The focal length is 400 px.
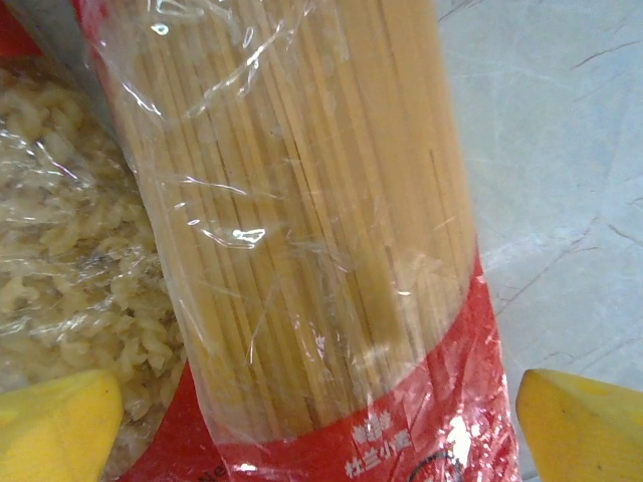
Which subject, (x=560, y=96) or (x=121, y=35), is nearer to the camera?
(x=121, y=35)

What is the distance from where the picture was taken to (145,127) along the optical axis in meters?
0.08

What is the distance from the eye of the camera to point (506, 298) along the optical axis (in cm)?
12.6

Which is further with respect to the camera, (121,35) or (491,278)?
(491,278)

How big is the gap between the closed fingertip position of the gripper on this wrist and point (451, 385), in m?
0.04

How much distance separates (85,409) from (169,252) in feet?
0.12

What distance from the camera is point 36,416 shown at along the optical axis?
6.8 cm

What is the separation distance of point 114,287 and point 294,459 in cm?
5.9

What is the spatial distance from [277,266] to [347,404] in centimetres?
3.6

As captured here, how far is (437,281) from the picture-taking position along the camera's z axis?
9.8cm

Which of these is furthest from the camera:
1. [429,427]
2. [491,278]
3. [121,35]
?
[491,278]

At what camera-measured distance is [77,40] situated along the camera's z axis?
10.9cm

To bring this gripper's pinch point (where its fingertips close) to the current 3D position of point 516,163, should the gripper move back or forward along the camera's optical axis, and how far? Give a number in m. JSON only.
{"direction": "forward", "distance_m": 0.024}

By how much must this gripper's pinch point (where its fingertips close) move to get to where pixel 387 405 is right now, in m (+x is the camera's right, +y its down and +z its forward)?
(0.016, 0.004, 0.001)

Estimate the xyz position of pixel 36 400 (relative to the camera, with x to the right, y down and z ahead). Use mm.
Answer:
(-52, 30, 73)

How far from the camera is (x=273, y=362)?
0.09 meters

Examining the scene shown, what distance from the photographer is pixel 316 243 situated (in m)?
0.09

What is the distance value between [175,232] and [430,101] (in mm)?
66

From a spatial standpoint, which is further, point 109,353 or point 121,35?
point 109,353

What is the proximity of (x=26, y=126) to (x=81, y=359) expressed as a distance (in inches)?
2.26

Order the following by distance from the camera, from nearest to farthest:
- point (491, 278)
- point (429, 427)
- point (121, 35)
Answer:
point (121, 35) → point (429, 427) → point (491, 278)

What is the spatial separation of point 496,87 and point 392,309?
0.07m

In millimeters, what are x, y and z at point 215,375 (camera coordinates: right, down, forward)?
(-23, 30, 90)

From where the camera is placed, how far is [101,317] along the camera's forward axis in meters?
0.10

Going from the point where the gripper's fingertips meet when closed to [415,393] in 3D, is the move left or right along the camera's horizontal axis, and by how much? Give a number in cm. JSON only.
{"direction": "right", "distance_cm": 2.4}

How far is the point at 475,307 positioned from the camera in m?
0.11

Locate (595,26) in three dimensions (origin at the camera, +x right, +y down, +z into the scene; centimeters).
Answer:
(7.7, -6.0, 10.8)
